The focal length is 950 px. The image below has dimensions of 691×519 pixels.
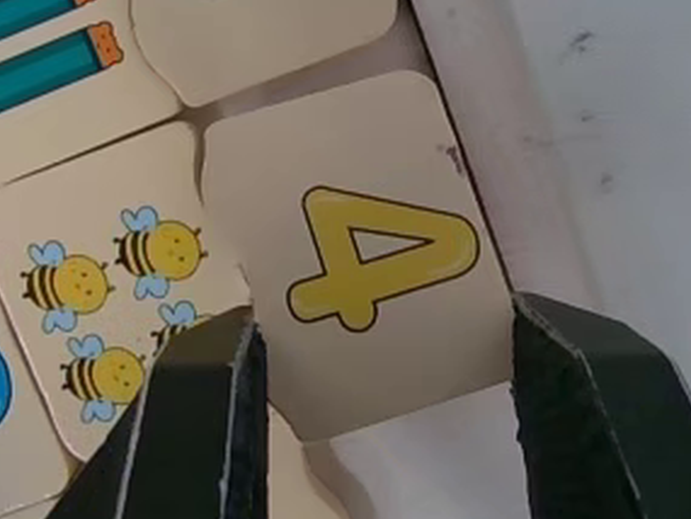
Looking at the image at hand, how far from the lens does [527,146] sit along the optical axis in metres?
0.111

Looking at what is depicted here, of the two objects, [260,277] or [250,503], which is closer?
[250,503]

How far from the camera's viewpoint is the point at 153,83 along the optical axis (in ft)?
0.343

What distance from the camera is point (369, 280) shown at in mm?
100

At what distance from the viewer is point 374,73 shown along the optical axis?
4.20 inches

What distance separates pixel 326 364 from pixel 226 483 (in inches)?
1.23

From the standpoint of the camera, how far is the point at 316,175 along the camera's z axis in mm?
101

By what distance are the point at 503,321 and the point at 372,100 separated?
2.7 cm

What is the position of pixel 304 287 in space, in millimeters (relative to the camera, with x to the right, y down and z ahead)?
(-5, 3, 100)

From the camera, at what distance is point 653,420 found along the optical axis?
74mm

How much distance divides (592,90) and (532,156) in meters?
0.010

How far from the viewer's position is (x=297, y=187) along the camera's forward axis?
101 mm

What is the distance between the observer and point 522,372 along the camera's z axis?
0.318ft

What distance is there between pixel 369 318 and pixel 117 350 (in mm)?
31

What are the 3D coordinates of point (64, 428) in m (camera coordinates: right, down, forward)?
(-0.034, 0.020, 0.111)

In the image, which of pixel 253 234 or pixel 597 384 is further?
pixel 253 234

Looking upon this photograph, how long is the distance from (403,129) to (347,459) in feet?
0.135

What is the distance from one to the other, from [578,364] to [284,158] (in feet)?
0.128

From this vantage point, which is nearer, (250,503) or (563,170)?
(250,503)

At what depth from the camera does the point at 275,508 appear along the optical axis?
0.378 ft

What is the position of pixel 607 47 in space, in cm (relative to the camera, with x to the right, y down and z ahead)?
(3.0, -2.4, 11.0)
